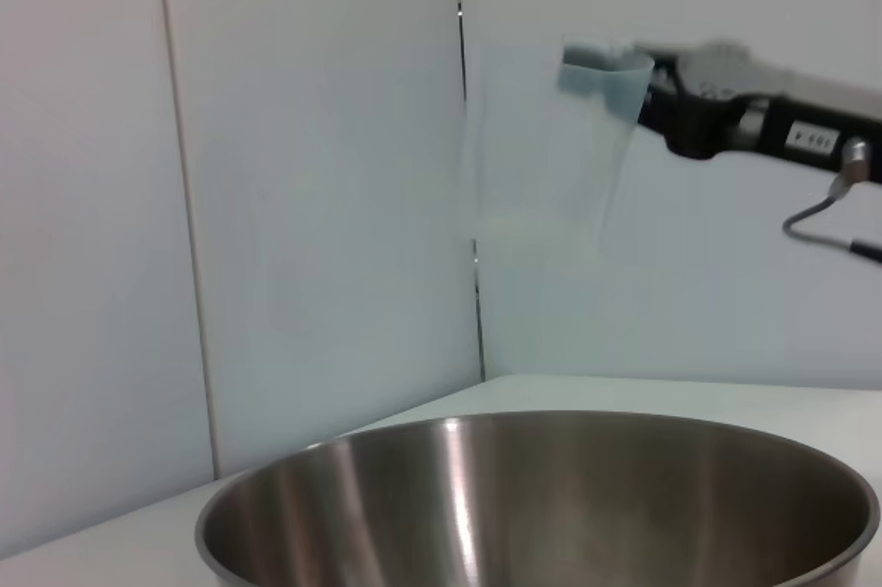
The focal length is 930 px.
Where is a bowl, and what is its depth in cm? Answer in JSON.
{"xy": [547, 583], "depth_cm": 38.4}
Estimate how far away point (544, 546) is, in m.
0.388
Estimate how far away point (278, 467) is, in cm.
36.0
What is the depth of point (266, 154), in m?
0.725
